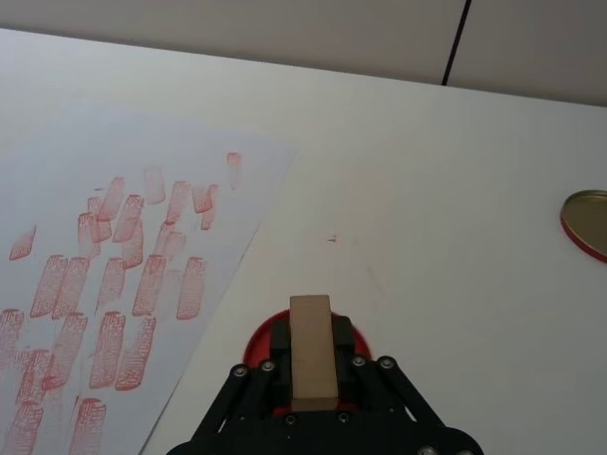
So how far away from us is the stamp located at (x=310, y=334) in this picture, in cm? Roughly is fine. 16 cm.
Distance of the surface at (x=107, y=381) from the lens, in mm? 197 mm.
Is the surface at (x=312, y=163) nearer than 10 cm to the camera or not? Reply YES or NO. NO.
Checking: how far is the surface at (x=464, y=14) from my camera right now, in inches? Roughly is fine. 13 in.
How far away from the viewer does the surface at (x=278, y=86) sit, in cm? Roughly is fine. 37 cm.
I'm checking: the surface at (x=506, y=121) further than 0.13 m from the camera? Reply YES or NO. YES.
